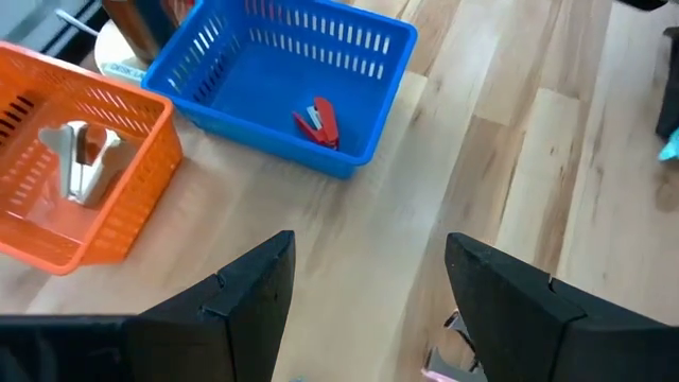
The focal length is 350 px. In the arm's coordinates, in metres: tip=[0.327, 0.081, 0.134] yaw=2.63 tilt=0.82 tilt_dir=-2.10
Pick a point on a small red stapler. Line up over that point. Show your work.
Small red stapler: pixel (319, 121)
Spot straight below the gripper: (354, 314)
Gap right in the picture: about -0.025 m
Gap up in the picture: about 0.134 m
Picture right, in the arm's axes = (cos(yaw), sin(yaw)) = (cos(2.63), sin(2.63)) = (-0.872, 0.490)
Picture up, in the arm's axes = (-sin(yaw), cos(yaw)) = (-0.490, -0.872)
Move = gap right * picture right + gap up * picture up = -0.025 * (-0.872, 0.490) + 0.134 * (-0.490, -0.872) = (-0.044, -0.129) m
New position = tip + move = (0.327, 0.081) + (-0.044, -0.129) = (0.283, -0.048) m
Distance to move = sqrt((-0.044)^2 + (-0.129)^2) = 0.136 m
Lined up already (within 0.02 m)? 0.136 >= 0.02, so no
